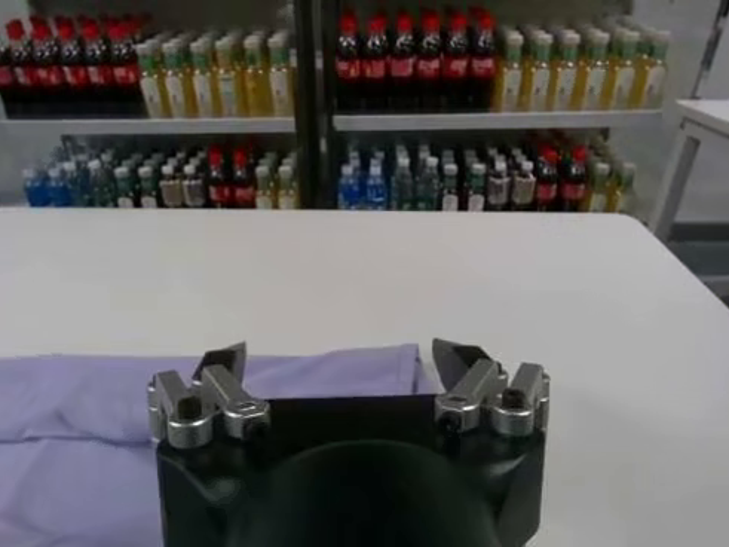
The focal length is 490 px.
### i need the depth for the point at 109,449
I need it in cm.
around 31.1 cm

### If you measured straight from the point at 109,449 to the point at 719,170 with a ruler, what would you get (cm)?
around 237.7 cm

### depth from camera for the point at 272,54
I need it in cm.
around 130.4 cm

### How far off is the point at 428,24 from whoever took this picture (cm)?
around 128.2 cm

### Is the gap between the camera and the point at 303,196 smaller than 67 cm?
no

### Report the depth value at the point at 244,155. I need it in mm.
around 1446 mm

